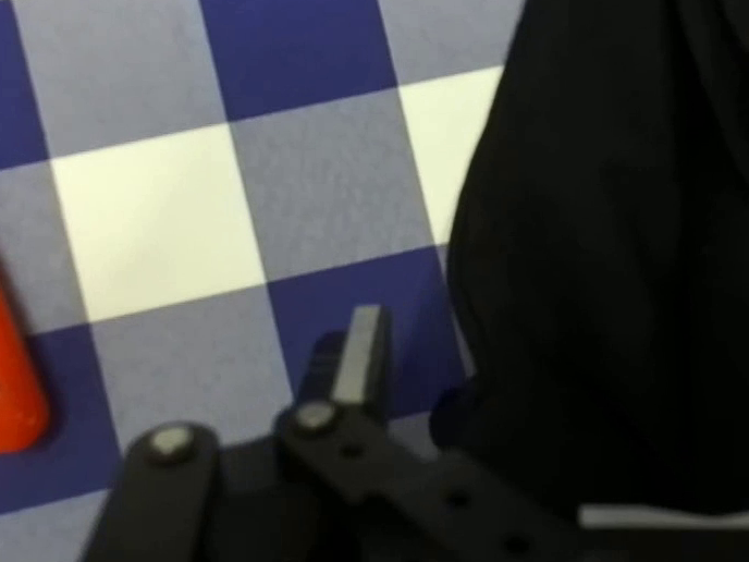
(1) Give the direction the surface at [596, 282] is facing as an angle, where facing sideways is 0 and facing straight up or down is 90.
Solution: 85 deg
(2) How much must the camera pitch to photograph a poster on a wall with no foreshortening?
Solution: 88 deg
